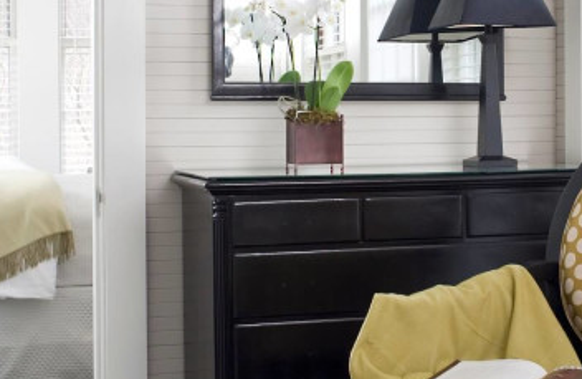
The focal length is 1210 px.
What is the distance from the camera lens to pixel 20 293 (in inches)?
175

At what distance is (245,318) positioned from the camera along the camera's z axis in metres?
3.27

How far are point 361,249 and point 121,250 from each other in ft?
2.67

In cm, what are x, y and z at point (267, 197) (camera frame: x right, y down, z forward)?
(-6, 2, 328)

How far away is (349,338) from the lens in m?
3.32

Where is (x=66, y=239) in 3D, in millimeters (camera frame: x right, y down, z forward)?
(-809, 178, 4555)

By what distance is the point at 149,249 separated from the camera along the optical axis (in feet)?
12.5

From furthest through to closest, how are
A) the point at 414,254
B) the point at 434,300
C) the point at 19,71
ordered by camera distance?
the point at 19,71 → the point at 414,254 → the point at 434,300

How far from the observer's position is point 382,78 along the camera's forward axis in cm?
387

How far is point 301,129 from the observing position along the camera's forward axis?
11.8ft

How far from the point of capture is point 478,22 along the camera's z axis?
3413 mm

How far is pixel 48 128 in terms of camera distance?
7209mm

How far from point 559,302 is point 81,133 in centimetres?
473

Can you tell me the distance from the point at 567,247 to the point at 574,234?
38 millimetres

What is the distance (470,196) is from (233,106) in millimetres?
838

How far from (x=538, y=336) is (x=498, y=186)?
2.35 feet

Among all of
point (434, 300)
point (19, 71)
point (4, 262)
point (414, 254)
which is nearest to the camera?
point (434, 300)

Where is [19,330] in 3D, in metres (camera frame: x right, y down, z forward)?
(-0.96, 0.50, 4.46)

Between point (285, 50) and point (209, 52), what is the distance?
0.23 metres

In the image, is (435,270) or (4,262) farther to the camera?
(4,262)

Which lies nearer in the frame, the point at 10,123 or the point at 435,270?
the point at 435,270

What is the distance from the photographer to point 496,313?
2.85 metres
